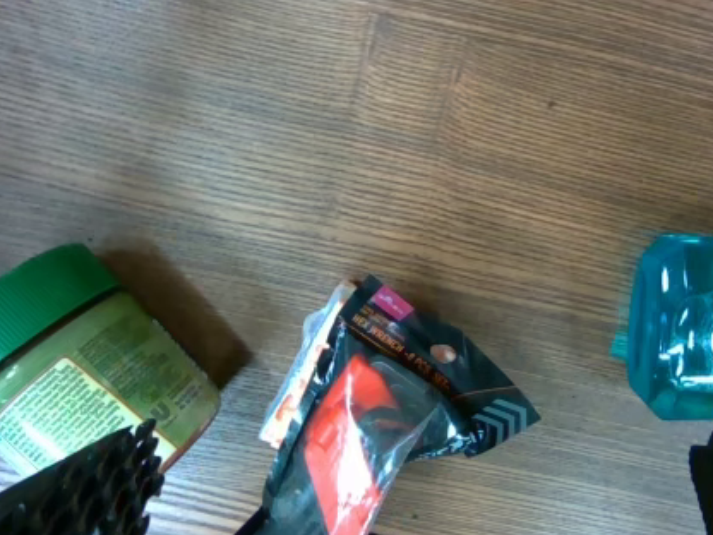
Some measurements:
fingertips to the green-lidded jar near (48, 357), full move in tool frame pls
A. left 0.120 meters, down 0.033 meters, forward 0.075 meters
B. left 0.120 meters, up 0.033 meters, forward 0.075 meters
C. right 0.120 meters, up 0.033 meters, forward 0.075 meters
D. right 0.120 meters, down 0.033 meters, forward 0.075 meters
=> A
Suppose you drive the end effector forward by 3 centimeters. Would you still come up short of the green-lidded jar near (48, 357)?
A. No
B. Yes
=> B
